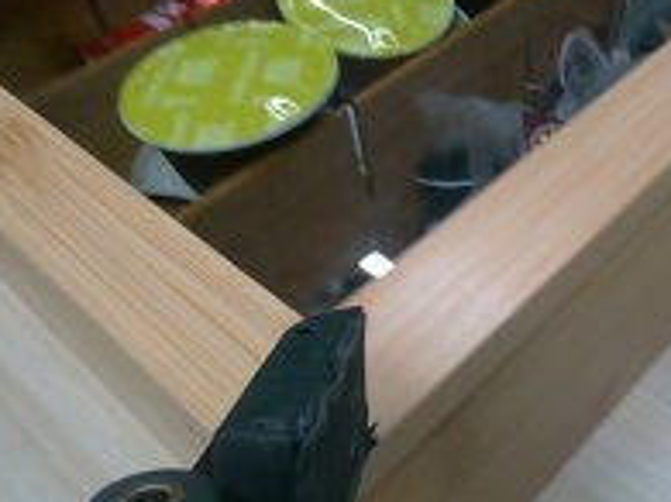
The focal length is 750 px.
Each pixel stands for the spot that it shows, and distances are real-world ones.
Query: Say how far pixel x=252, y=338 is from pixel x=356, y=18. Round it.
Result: Roughly 13 cm
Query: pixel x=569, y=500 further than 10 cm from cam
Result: Yes
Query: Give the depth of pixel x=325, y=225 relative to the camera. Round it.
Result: Roughly 20 cm
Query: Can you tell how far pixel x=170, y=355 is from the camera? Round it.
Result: Roughly 13 cm
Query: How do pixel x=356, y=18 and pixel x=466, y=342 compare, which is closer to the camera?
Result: Pixel x=466, y=342
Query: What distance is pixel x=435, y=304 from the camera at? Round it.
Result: Roughly 12 cm
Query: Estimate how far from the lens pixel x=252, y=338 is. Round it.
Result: Roughly 13 cm
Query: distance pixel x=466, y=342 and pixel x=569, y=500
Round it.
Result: Roughly 9 cm
